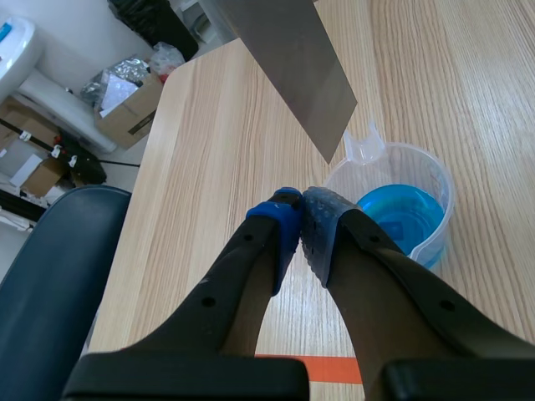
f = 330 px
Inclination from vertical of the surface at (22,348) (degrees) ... 29
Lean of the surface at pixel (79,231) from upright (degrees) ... 42
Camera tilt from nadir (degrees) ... 41
